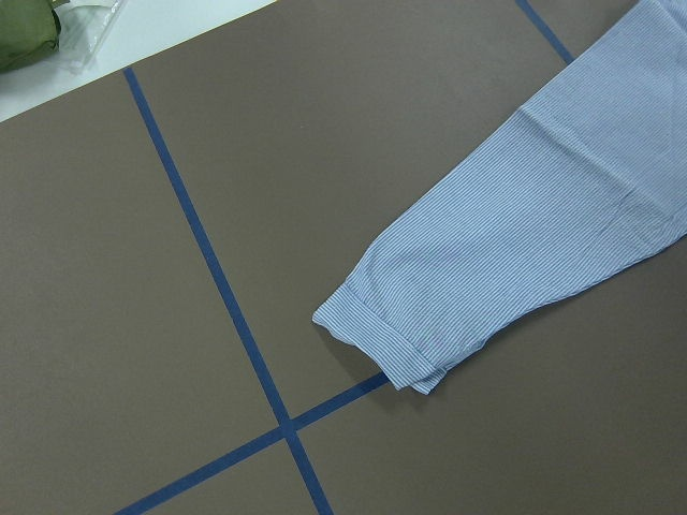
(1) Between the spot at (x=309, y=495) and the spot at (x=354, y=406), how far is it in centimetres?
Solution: approx. 7.5 cm
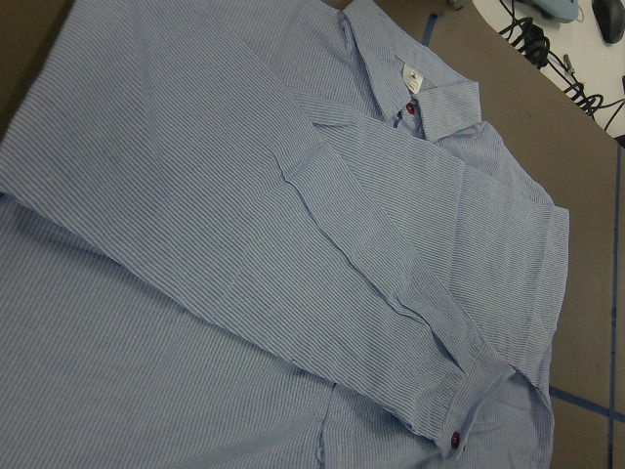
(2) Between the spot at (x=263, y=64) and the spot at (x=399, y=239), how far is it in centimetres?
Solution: approx. 19.1 cm
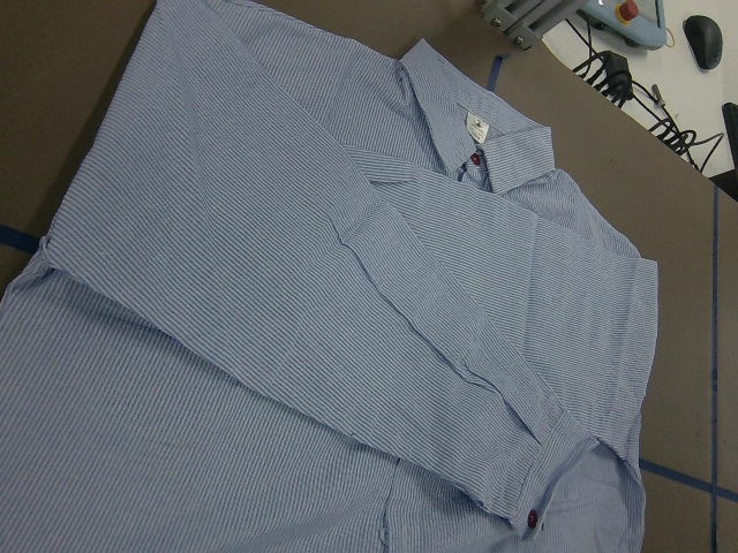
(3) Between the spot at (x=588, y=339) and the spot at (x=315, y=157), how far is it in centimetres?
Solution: approx. 31.7 cm
